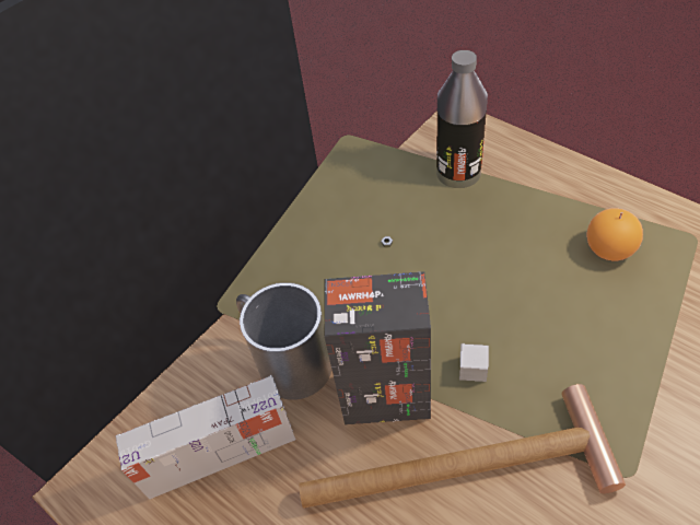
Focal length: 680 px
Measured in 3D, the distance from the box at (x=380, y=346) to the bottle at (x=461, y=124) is 37 centimetres.
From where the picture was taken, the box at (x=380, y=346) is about 62 centimetres away.
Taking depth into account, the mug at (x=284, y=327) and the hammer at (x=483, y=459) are 27 centimetres apart.
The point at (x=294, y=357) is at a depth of 70 centimetres.
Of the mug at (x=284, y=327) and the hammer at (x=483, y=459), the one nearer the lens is the hammer.
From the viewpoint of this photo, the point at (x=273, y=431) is 71 centimetres away.
